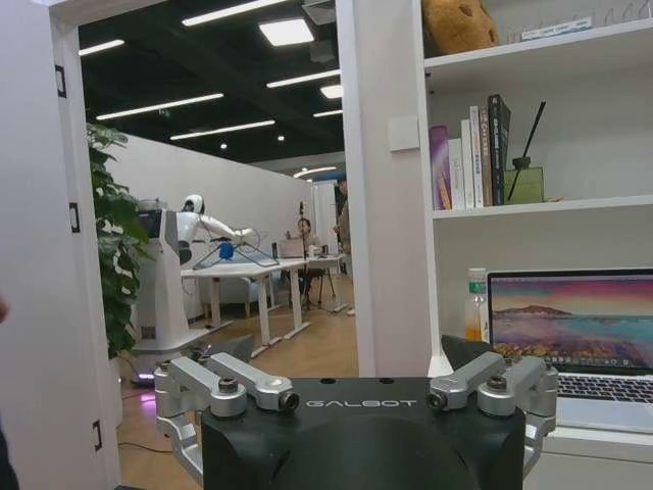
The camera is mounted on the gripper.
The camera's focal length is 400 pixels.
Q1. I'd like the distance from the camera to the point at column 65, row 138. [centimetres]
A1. The depth is 162.0 cm.

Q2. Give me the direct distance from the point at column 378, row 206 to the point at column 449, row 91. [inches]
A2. About 14.8 in, straight-line.

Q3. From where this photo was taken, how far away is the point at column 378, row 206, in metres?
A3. It's roughly 1.224 m from the lens.

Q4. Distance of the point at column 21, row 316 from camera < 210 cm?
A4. Yes.

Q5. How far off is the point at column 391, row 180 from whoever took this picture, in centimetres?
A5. Roughly 120.6 cm.

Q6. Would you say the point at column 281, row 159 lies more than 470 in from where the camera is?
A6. No.

